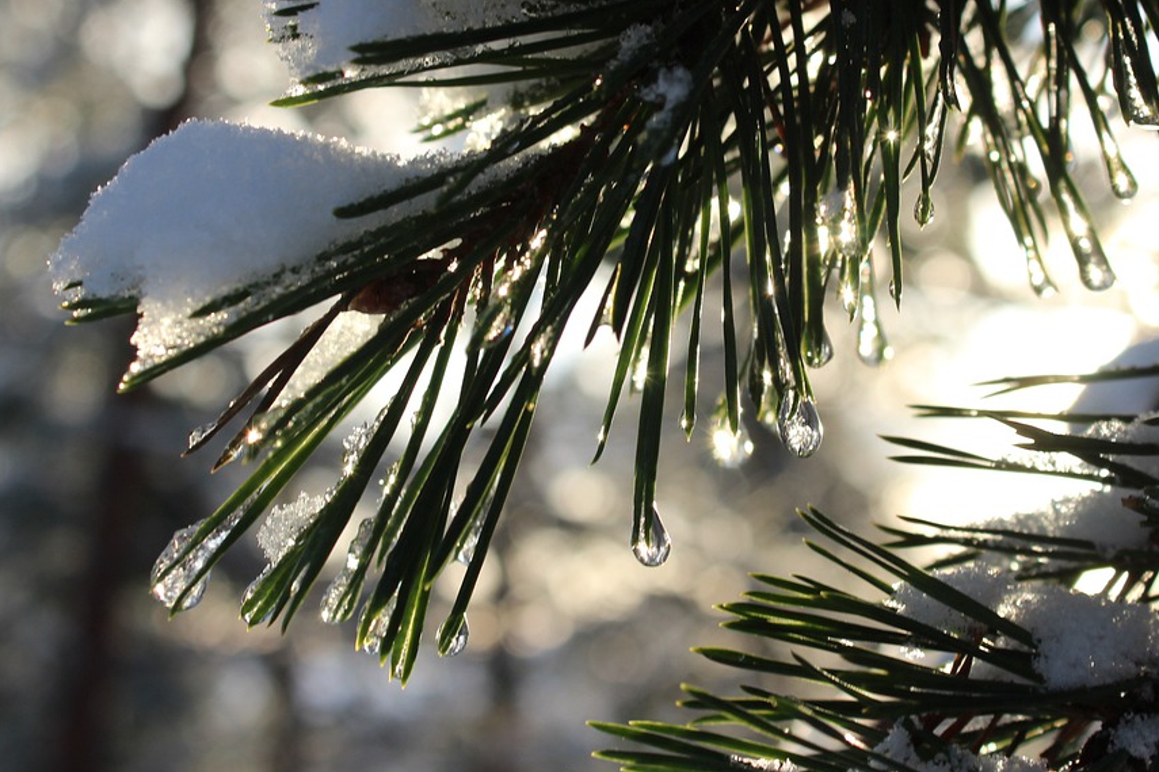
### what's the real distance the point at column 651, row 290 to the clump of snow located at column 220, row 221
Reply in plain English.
Around 6.9 cm.

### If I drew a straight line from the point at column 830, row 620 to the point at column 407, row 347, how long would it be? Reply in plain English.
Straight line: 7.9 cm.

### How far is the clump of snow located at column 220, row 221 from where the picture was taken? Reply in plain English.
It's 19.8 cm away.

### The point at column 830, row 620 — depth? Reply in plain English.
23.0 cm.

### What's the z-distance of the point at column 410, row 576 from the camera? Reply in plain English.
The point at column 410, row 576 sits about 20.8 cm away.

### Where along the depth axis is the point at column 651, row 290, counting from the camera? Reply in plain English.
Estimated at 23.3 cm.

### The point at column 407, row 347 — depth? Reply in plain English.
21.7 cm.

